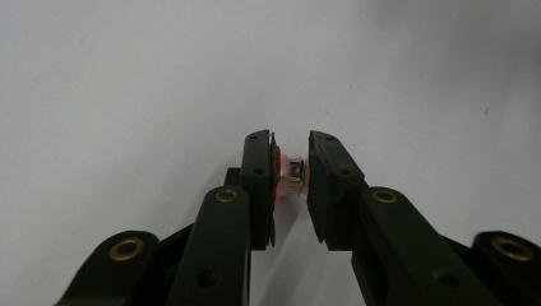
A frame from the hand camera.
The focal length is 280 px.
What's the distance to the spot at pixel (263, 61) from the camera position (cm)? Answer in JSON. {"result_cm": 15.1}
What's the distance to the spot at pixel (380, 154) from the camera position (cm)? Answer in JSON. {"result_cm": 13.4}
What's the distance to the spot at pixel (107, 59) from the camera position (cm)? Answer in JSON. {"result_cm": 14.2}
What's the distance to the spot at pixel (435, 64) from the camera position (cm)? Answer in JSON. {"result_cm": 16.2}
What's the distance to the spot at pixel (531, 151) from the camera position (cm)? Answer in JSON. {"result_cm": 14.4}
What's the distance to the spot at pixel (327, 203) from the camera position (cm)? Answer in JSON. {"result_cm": 8.3}
